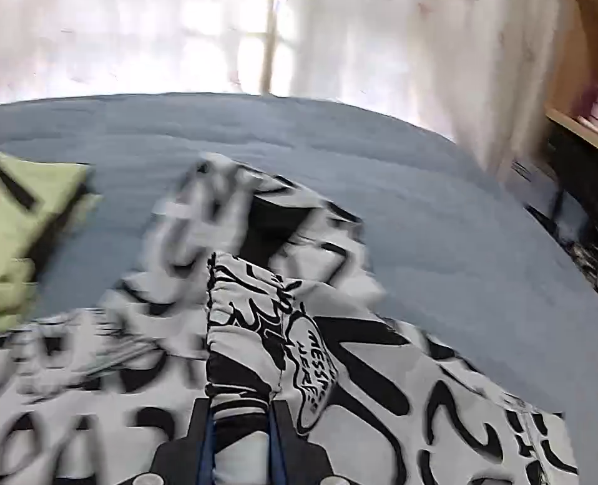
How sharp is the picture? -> It is rather soft, with noticeable blur in places.
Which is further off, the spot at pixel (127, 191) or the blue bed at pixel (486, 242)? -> blue bed at pixel (486, 242)
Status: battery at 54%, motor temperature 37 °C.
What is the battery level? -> 54%
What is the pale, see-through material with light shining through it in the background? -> Curtains
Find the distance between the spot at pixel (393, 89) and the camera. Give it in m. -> 1.120
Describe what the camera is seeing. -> A gripper is holding up part of a black and white patterned piece of fabric over a blue-grey padded surface that looks like a bed. A yellow-green cloth lies at the left edge. Pale curtains with light coming through them hang in the background.
